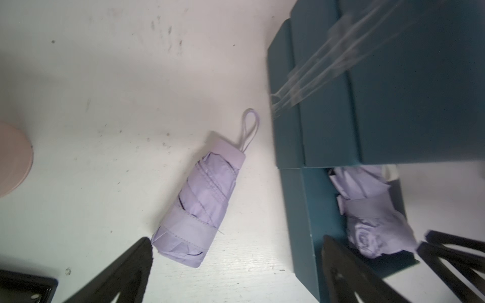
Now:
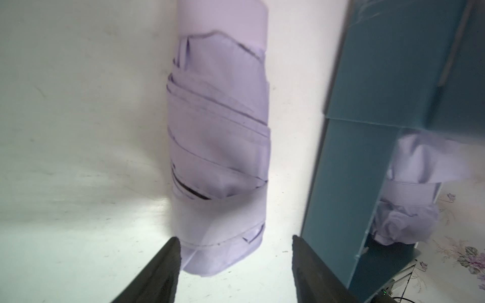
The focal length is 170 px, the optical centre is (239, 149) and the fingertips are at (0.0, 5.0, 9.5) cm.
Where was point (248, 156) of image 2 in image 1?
[210, 204]
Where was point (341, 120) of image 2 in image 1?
[283, 169]
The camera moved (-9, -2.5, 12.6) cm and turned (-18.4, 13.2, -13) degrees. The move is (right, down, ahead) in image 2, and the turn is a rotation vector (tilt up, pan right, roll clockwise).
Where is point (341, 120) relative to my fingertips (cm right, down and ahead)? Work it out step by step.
Match in image 1: (283, 169)
Lens distortion: small
With the camera's turn undone = (283, 169) rotated by (18.4, -13.2, 13) degrees = (244, 119)
Parallax in x = 244 − 341 = -97 px
Pixels from centre = 244 − 239 = 5 px
Depth = (focal length × move right − pixels from centre × move ahead) ÷ parallax = (170 × (-9) − 5 × 12.6) ÷ (-97) = (-1530 − 63) ÷ (-97) = -1593 ÷ (-97) = 16.4 cm
Right of the camera ≈ 9.8 cm
Down from the camera ≈ -2.6 cm
From the fingertips = (right, down, depth) − fingertips = (9.8, -2.6, 16.4) − (0.0, 5.0, 9.5) = (9.8, -7.6, 6.9) cm
Between the fingers? no
